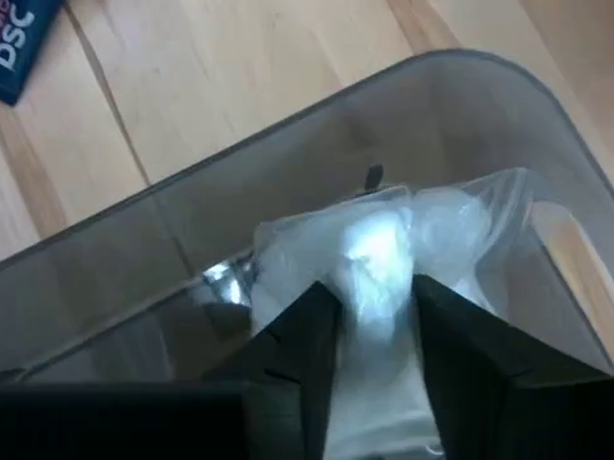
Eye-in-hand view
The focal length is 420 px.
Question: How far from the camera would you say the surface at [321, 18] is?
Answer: 0.174m

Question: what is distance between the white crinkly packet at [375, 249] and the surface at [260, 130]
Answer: 0.093m

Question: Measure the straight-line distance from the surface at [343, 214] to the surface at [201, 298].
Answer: 0.082m

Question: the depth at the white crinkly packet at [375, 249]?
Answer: 0.094m

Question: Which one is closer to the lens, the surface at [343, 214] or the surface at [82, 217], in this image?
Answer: the surface at [343, 214]

